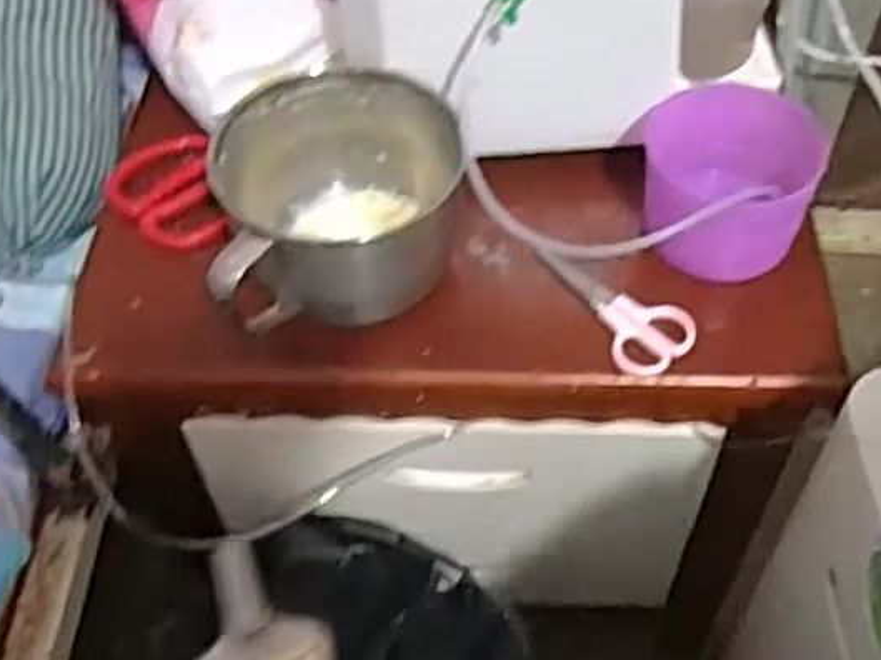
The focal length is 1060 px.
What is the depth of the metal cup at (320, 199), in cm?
62.7
